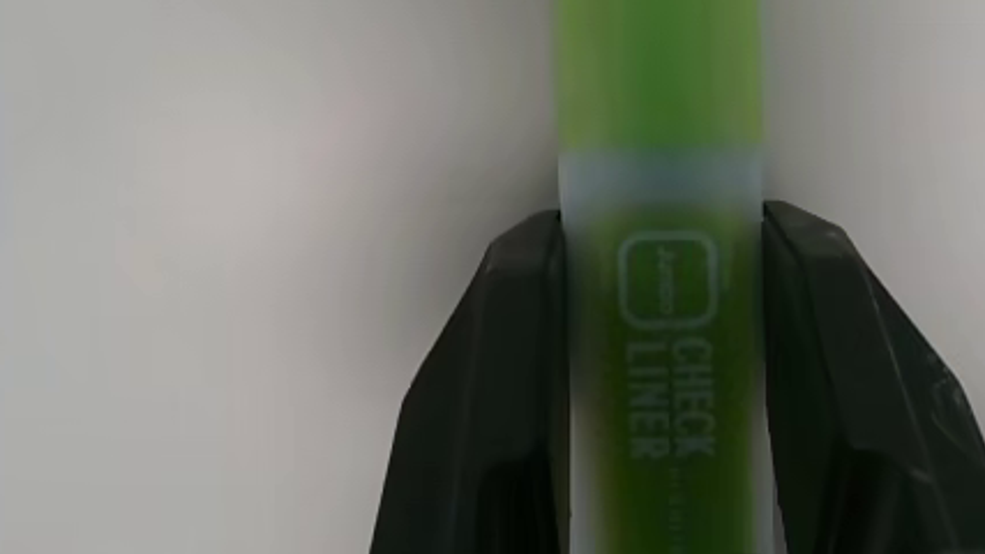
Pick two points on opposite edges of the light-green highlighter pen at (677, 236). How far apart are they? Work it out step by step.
Real size ~ 2.3 cm
Edges: (568, 239), (760, 234)
Size in pixels = sqrt((760 - 568)**2 + (239 - 234)**2) = 192 px
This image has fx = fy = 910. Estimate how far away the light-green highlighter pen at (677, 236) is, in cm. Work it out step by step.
Depth = focal length * real size / size in pixels = 910 * 2.3 / 192 = 10.9 cm
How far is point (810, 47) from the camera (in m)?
0.132
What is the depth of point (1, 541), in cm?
15.3
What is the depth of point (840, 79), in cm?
13.2
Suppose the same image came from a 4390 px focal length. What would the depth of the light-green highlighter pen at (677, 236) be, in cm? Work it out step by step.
Depth = focal length * real size / size in pixels = 4390 * 2.3 / 192 = 52.6 cm
